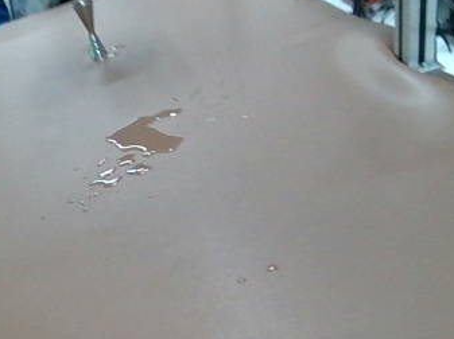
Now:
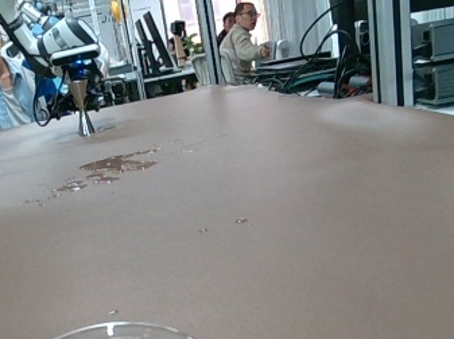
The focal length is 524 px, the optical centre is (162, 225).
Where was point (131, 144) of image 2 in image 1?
[151, 93]
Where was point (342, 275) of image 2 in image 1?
out of view
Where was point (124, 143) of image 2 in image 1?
[143, 88]
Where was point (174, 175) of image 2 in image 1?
[203, 169]
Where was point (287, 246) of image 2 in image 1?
[315, 317]
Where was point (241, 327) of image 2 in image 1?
out of view
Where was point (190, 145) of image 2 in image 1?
[212, 106]
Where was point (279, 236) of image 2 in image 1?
[308, 298]
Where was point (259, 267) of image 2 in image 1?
out of view
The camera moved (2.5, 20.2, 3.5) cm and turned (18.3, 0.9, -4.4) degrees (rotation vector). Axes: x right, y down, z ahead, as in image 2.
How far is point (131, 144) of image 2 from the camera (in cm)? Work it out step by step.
Match in image 1: (151, 93)
Lens distortion: small
Without the rotation = (151, 93) rotated by (-18.3, -0.9, 4.4) degrees = (147, 262)
Parallax in y = 262 - 144 = 118 px
Pixels from centre = 262 - 225 = 37 px
Depth = (focal length * move down - pixels from centre * move ahead) / parallax = (524 * 20.2 - 37 * 3.5) / 118 = (10584.8 - 129.5) / 118 = 10455.3 / 118 = 88.6 cm
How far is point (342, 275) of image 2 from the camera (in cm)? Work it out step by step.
Match in image 1: out of view, so can't triangulate
Depth ~ 29.6 cm
